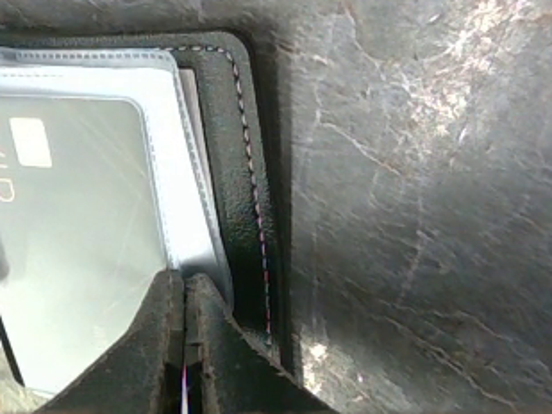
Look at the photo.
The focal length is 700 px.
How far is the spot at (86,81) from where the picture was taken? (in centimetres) approx. 13.2 cm
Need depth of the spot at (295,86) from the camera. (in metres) approx. 0.122 m
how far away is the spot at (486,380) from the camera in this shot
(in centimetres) approx. 11.7 cm
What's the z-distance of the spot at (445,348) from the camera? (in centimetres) approx. 12.0 cm
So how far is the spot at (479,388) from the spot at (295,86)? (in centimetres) approx. 5.9 cm
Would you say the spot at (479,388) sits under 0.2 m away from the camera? yep
